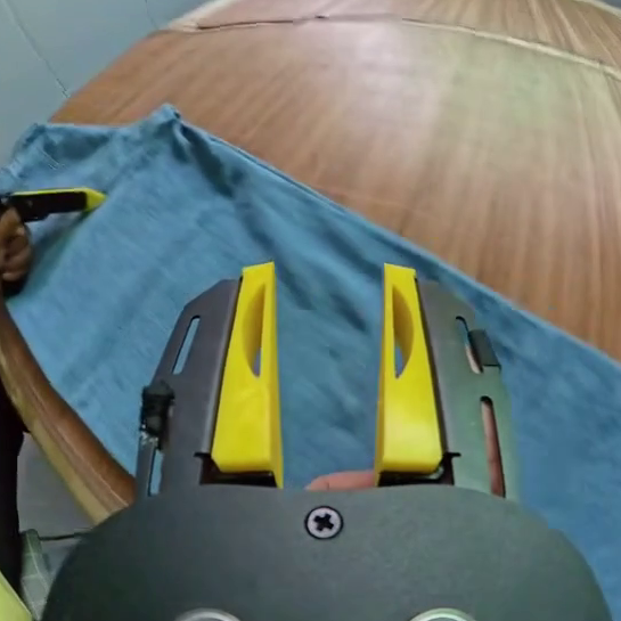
Please estimate how far the spot at pixel (x=245, y=45) lies from the spot at pixel (x=272, y=242). In m, please. Answer: 0.579
Check whether the distance from the camera to the spot at pixel (x=105, y=220) exceeds 0.59 m. Reply YES or NO. Answer: NO.
In three-dimensional space, how far apart are the spot at pixel (x=79, y=326) and the spot at pixel (x=335, y=92)? In m, please. Answer: 0.473
Quick one: depth of the spot at pixel (x=79, y=326)? In m, please. Answer: 0.315
Is the spot at pixel (x=272, y=242) nearer to the point the photo was taken from than the spot at pixel (x=335, y=92)? Reply YES or NO. Answer: YES.
